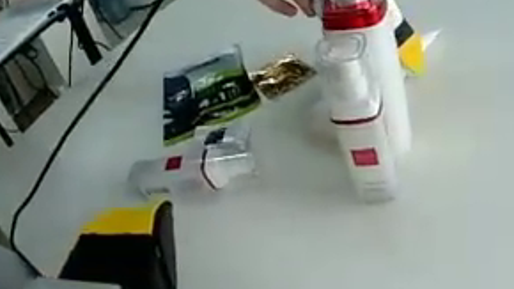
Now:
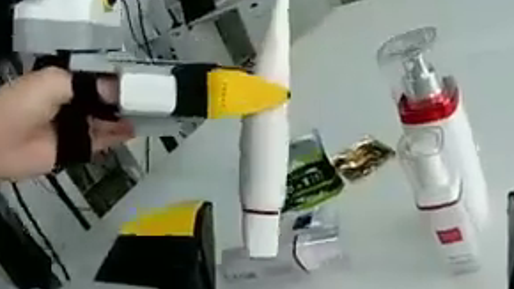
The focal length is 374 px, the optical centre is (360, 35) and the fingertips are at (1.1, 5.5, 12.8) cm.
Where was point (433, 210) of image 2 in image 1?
[348, 125]
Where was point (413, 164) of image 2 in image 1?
[330, 71]
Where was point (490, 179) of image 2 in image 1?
[413, 107]
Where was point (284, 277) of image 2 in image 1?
[194, 194]
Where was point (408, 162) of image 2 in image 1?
[325, 69]
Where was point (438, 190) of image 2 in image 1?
[356, 103]
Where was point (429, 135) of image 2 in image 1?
[350, 40]
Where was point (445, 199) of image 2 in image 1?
[363, 114]
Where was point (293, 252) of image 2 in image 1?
[201, 168]
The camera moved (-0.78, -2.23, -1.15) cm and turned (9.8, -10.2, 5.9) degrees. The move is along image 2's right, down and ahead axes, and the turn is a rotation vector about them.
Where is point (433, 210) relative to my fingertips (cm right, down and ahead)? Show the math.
In image 1: (348, 125)
Lens distortion: too large to triangulate
Depth by eye ~ 20.3 cm
Right of the camera ~ 4.3 cm
Down from the camera ~ 10.4 cm
From the fingertips = (right, down, depth) - fingertips = (4.3, 10.4, 20.3) - (1.1, 5.5, 12.8) = (3.2, 4.9, 7.5) cm
Between the fingers? no
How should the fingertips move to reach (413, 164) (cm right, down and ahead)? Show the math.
In image 1: (330, 71)
Lens distortion: too large to triangulate
Depth by eye ~ 20.2 cm
Right of the camera ~ 3.0 cm
Down from the camera ~ 7.3 cm
From the fingertips = (right, down, depth) - fingertips = (3.0, 7.3, 20.2) - (1.1, 5.5, 12.8) = (1.9, 1.8, 7.4) cm
Between the fingers? no
